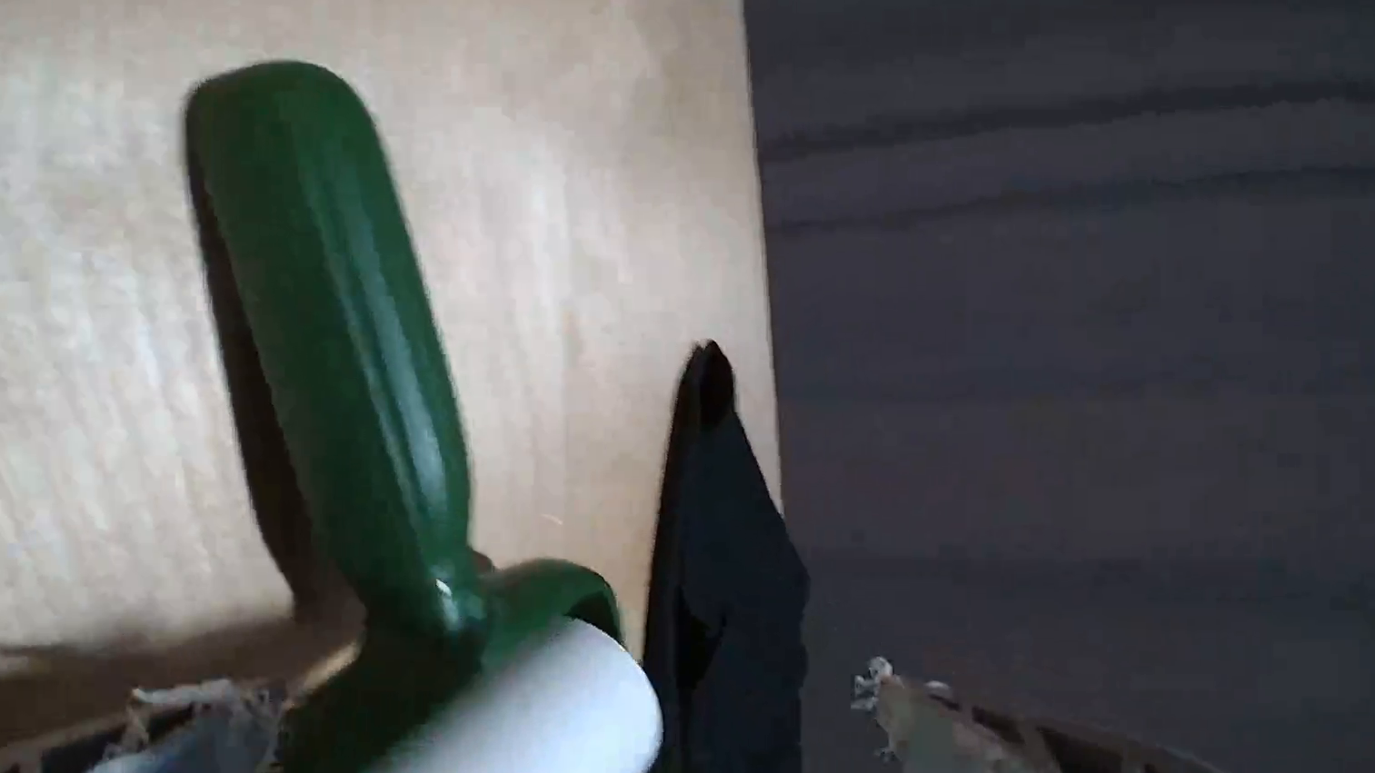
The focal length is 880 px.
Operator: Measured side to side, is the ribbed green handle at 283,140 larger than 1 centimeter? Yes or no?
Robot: yes
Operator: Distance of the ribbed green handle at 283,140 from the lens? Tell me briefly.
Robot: Close to 13.3 centimeters.
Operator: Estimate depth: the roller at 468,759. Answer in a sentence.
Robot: I'd say 14.6 centimeters.
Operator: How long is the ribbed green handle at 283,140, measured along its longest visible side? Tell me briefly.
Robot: About 9.8 centimeters, I think.
